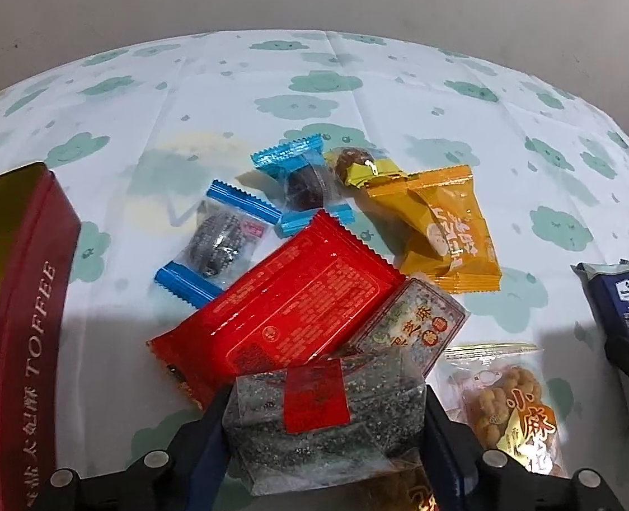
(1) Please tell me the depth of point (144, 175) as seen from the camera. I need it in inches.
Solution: ~8.3 inches
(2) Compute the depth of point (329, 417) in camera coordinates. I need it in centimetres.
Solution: ~8.2 centimetres
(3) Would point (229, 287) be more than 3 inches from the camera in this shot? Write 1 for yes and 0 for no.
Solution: 1
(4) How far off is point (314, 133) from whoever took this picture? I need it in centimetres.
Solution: ~24.7 centimetres
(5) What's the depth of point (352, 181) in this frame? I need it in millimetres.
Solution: ~181 millimetres
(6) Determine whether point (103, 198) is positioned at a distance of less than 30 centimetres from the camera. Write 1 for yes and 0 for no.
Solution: 1
